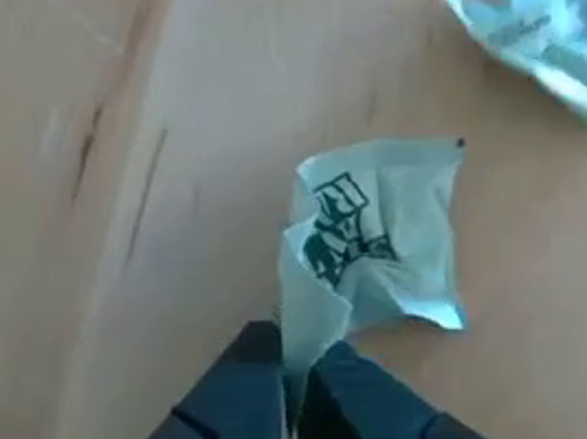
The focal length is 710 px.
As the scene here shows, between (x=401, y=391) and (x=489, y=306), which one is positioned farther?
(x=489, y=306)

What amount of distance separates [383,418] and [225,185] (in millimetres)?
55

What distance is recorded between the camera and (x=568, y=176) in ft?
0.398

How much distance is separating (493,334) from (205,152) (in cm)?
5.5

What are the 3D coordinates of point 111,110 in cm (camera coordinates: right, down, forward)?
(-3.2, -1.9, 12.2)

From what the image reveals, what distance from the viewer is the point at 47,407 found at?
111 mm

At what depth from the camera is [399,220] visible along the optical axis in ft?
0.362

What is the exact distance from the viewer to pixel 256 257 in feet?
0.385

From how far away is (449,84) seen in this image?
124mm

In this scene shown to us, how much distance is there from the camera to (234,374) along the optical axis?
0.284 ft

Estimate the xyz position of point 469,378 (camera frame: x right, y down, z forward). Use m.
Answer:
(0.027, 0.025, 0.114)

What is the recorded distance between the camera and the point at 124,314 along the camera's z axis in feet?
0.376

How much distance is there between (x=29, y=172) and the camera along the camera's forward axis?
0.119 metres

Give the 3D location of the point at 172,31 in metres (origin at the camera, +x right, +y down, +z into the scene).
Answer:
(-0.021, -0.033, 0.125)

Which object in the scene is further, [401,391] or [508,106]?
[508,106]

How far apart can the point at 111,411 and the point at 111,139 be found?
45 mm

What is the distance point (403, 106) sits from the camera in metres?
0.123

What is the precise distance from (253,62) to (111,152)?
2.9 centimetres

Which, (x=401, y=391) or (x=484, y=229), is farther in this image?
(x=484, y=229)

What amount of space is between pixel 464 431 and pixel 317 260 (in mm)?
39
